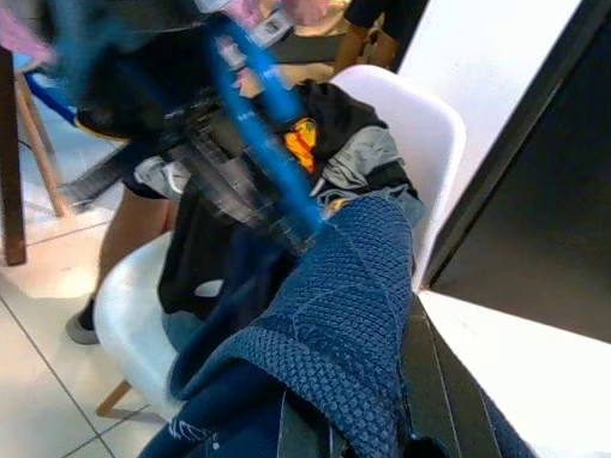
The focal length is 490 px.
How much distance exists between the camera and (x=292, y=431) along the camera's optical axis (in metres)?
0.064

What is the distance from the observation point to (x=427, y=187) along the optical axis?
0.730m

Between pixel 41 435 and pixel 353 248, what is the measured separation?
38.45 inches

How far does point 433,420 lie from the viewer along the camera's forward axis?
6.4cm

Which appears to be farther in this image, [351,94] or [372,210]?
[351,94]

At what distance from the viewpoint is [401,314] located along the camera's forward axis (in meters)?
0.079

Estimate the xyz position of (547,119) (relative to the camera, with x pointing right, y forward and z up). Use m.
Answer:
(0.549, 1.057, 0.249)

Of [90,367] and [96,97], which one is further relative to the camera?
[90,367]

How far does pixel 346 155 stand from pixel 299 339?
1.888 feet

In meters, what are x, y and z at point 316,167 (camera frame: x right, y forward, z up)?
(0.015, 0.636, 0.082)

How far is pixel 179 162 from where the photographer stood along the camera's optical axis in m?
0.195

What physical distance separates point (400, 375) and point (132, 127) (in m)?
0.168

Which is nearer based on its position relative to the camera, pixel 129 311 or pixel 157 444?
pixel 157 444

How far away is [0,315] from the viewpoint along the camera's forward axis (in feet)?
3.286

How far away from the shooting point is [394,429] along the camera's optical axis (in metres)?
0.064

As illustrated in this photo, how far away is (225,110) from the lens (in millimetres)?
185

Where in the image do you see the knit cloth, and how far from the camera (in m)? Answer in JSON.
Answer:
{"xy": [337, 338], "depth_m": 0.071}
